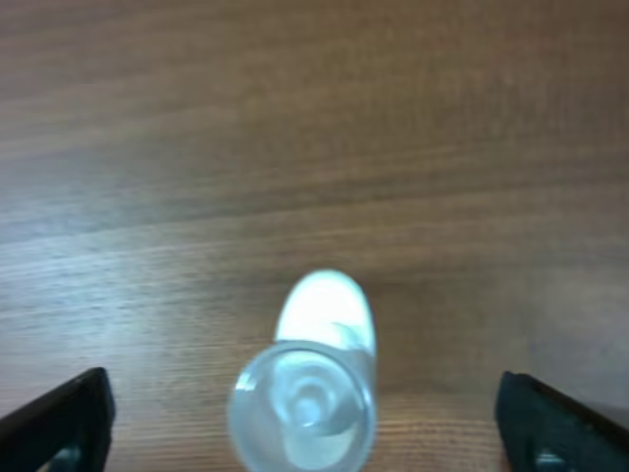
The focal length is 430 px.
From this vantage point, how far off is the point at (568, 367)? about 20.7 centimetres
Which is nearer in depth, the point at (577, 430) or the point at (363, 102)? the point at (577, 430)
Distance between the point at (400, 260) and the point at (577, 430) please about 15.6 centimetres
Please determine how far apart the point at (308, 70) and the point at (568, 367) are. about 20.8 centimetres
